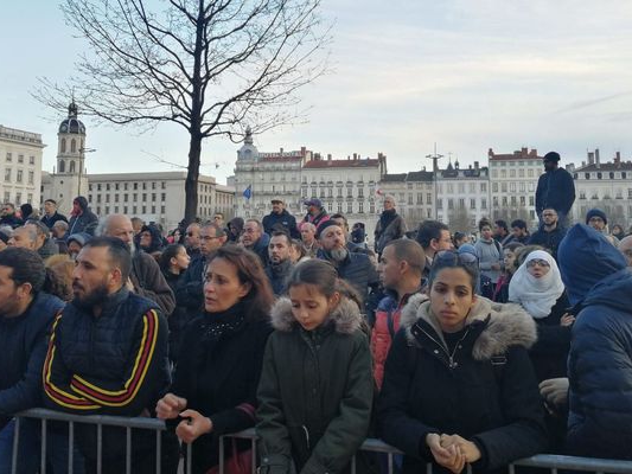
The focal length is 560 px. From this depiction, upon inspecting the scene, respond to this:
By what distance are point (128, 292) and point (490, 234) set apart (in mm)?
8678

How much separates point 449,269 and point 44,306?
2.67 meters

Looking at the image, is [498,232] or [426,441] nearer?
[426,441]

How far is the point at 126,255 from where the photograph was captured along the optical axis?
3.70m

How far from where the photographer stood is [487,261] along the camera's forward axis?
10072 mm

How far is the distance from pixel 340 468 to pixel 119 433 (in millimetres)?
1359

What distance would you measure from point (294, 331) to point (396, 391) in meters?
0.62

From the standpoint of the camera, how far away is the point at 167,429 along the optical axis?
3.05 metres

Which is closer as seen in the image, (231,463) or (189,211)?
(231,463)

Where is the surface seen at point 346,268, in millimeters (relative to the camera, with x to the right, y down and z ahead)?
(357, 365, 6543)

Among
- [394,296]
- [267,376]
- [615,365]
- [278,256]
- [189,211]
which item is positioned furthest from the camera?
[189,211]

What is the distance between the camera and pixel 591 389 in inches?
101

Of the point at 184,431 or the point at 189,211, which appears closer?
the point at 184,431

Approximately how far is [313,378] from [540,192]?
8169 millimetres

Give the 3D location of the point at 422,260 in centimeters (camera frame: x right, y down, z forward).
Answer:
(78, 17, 415)

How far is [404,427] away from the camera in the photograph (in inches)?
108

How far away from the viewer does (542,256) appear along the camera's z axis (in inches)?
194

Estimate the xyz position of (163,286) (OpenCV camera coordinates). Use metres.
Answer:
(-1.58, 0.51, 5.79)

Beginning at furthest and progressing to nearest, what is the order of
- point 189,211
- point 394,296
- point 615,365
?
point 189,211, point 394,296, point 615,365

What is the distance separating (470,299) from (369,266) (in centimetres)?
358

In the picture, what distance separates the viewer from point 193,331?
3.34 metres

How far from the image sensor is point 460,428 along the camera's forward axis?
275cm

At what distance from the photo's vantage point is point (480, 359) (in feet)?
9.06
